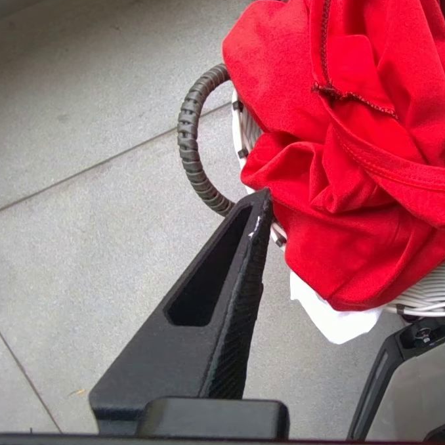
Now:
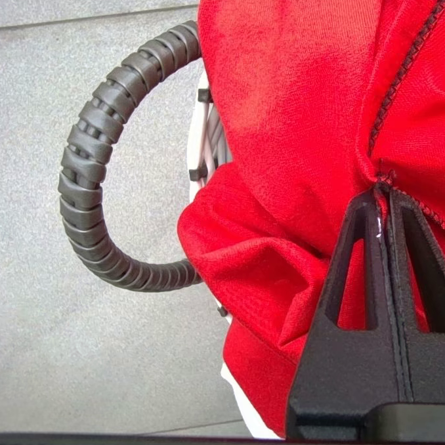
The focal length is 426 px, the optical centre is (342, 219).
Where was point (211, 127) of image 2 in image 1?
[244, 125]
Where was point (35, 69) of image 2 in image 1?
[120, 186]
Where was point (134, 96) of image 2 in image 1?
[202, 95]
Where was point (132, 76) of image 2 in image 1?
[199, 87]
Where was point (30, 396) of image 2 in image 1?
out of view
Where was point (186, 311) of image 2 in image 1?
[266, 353]
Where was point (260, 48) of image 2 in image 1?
[255, 57]
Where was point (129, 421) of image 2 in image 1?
out of view
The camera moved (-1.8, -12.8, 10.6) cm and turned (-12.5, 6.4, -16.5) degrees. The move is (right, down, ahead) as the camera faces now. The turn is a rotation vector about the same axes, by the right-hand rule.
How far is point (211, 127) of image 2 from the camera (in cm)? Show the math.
Same point in image 1: (244, 125)
Lens distortion: small
Without the rotation = (244, 125) rotated by (12.5, -6.4, 16.5) degrees = (231, -18)
Disparity in y = -18 − 127 = -145 px
Pixels from centre = -18 − 219 = -237 px
Depth = (focal length × move down − pixels from centre × move ahead) ÷ disparity = (426 × (-12.8) − (-237) × 10.6) ÷ (-145) = (-5452.8 − (-2512.2)) ÷ (-145) = -2940.6 ÷ (-145) = 20.3 cm
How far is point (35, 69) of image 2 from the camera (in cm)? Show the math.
Same point in image 1: (120, 186)
Lens distortion: small
Without the rotation = (120, 186) rotated by (12.5, -6.4, 16.5) degrees = (75, 6)
Disparity in y = 6 − 69 = -63 px
Pixels from centre = 6 − 219 = -213 px
Depth = (focal length × move down − pixels from centre × move ahead) ÷ disparity = (426 × (-12.8) − (-213) × 10.6) ÷ (-63) = (-5452.8 − (-2257.8)) ÷ (-63) = -3195 ÷ (-63) = 50.7 cm
